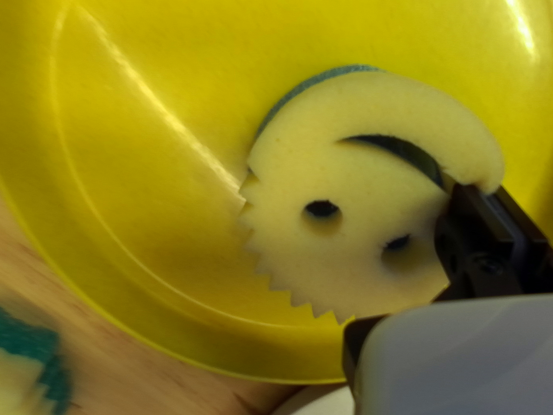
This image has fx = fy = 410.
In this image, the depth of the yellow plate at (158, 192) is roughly 186 mm.
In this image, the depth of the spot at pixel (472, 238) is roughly 126 mm.
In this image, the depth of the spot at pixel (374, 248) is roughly 156 mm.
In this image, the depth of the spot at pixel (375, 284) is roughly 164 mm.
